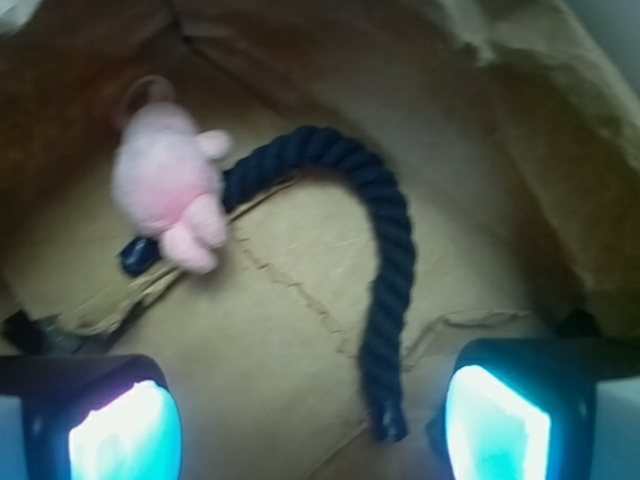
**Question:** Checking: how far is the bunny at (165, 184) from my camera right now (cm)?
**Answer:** Estimated at 12.6 cm.

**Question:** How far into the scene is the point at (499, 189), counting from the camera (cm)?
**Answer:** 16.0 cm.

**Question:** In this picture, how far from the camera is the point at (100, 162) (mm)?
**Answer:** 175 mm from the camera.

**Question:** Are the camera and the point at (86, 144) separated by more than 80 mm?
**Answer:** Yes.

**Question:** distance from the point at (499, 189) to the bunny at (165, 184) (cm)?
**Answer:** 13.8 cm

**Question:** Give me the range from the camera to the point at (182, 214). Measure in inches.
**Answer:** 5.1 in or so.

